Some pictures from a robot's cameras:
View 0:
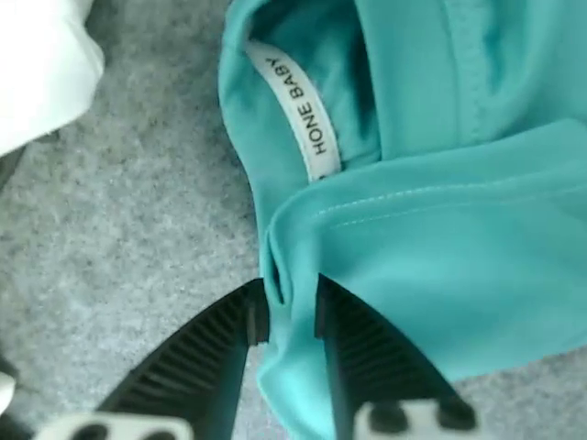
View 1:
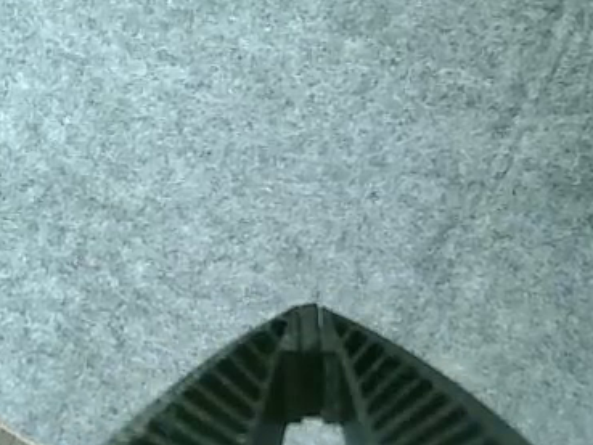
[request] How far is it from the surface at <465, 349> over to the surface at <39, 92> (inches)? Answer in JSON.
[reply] {"answer_in": 7.5}
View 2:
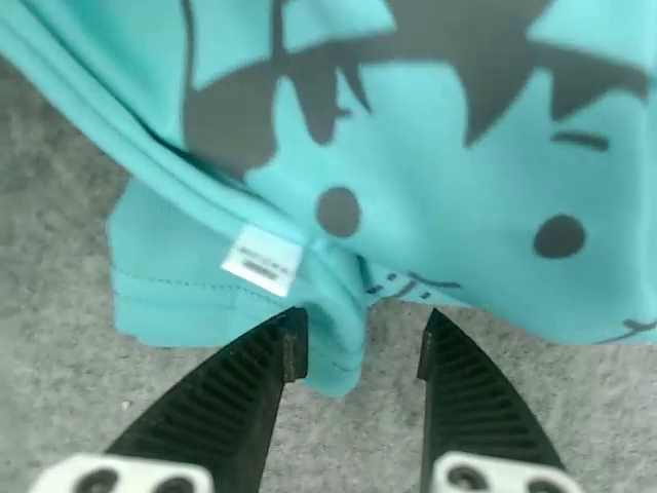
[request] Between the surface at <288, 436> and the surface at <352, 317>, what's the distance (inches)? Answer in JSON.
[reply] {"answer_in": 2.7}
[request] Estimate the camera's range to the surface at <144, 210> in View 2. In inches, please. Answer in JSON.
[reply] {"answer_in": 5.2}
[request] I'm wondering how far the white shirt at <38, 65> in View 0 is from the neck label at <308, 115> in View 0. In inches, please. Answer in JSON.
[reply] {"answer_in": 2.6}
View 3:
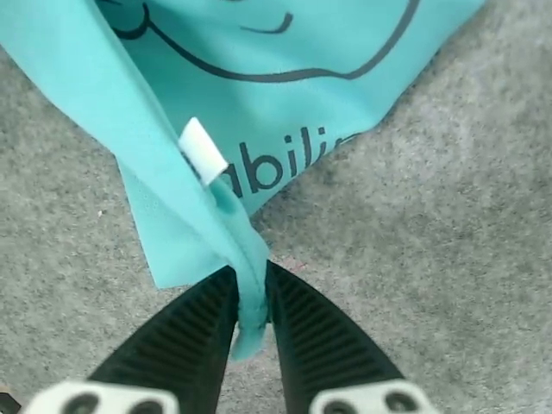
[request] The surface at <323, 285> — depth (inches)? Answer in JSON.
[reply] {"answer_in": 7.3}
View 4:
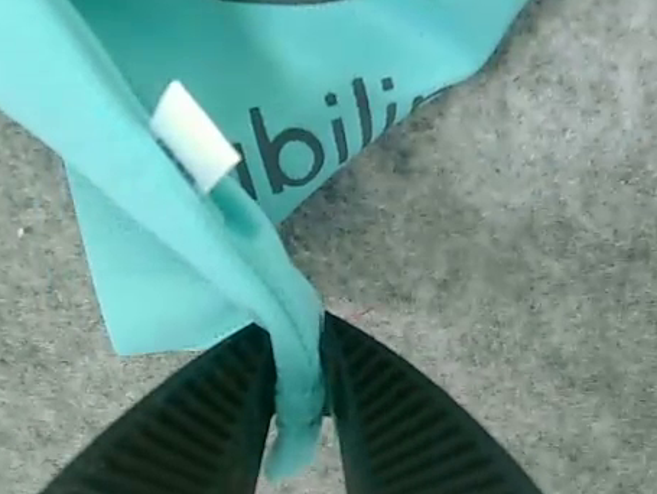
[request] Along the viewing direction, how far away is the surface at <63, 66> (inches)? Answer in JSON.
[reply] {"answer_in": 4.1}
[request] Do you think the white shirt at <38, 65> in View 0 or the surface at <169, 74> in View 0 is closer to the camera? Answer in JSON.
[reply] {"answer": "white shirt at <38, 65> in View 0"}
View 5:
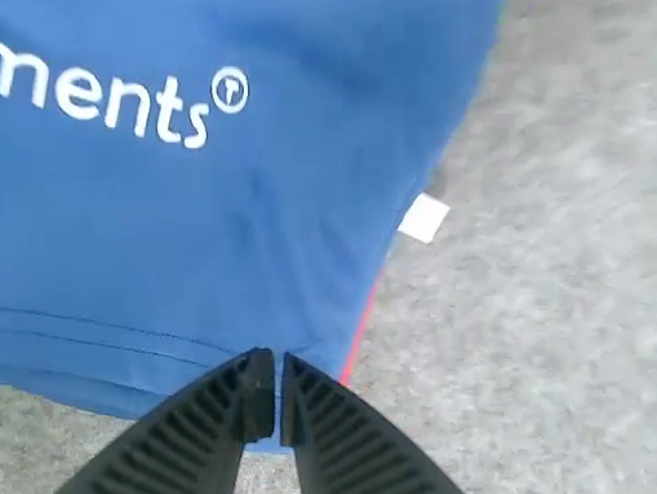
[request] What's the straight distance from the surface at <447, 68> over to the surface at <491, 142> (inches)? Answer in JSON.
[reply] {"answer_in": 2.0}
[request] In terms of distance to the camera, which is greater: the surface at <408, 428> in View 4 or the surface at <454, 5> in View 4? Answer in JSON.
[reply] {"answer": "surface at <454, 5> in View 4"}
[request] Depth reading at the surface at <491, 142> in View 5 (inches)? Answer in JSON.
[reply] {"answer_in": 9.0}
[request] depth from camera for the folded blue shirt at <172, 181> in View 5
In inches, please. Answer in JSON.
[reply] {"answer_in": 7.1}
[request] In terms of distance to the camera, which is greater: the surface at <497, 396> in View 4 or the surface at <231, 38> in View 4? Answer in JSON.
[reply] {"answer": "surface at <497, 396> in View 4"}
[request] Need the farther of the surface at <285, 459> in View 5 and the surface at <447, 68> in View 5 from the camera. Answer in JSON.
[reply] {"answer": "surface at <285, 459> in View 5"}
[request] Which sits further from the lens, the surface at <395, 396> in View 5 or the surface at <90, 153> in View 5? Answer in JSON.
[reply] {"answer": "surface at <395, 396> in View 5"}
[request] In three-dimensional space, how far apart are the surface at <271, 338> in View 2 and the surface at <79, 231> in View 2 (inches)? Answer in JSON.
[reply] {"answer_in": 2.7}
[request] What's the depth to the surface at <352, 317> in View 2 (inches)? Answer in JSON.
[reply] {"answer_in": 5.1}
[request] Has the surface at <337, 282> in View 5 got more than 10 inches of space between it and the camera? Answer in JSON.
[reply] {"answer": false}
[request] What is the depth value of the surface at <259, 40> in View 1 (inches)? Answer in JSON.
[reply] {"answer_in": 10.5}
